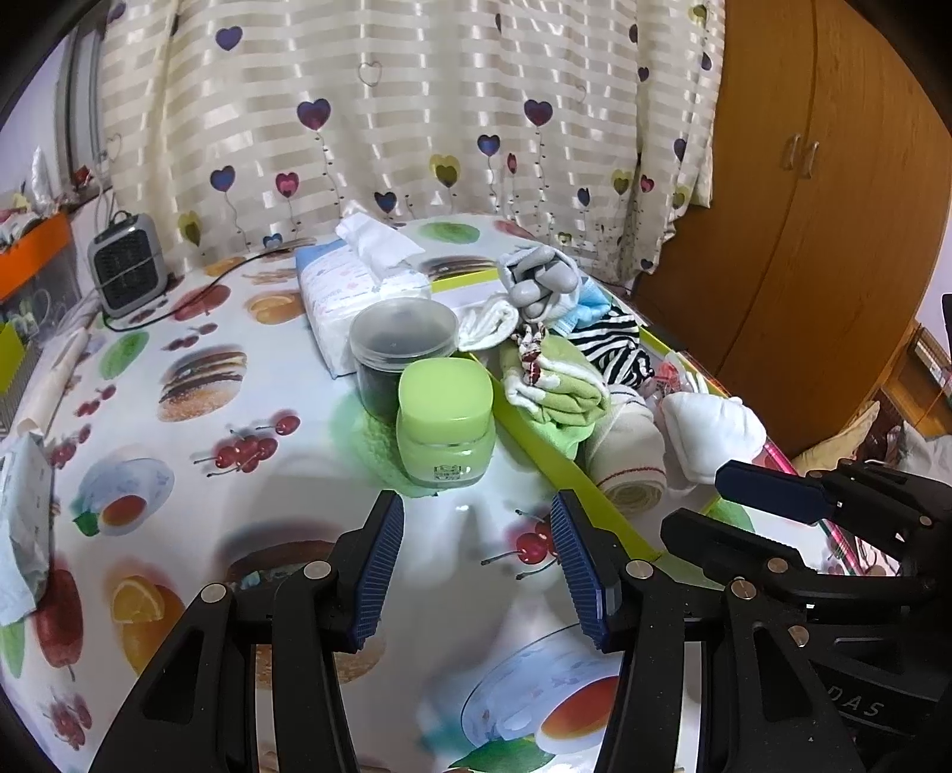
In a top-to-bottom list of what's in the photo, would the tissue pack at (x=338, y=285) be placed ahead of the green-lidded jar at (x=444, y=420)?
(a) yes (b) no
a
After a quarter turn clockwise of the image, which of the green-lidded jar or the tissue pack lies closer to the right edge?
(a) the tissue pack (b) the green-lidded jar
a
